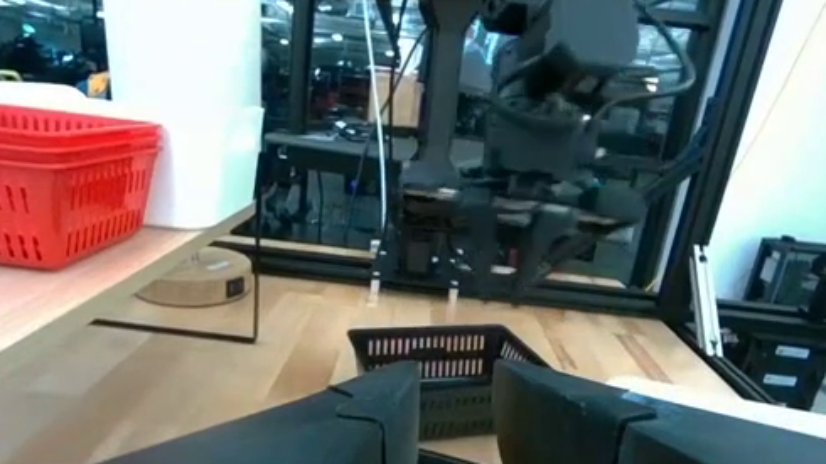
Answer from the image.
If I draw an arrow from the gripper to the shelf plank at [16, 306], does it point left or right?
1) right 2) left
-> 2) left
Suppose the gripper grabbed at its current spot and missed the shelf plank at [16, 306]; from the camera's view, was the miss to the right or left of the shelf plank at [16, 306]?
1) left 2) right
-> 2) right
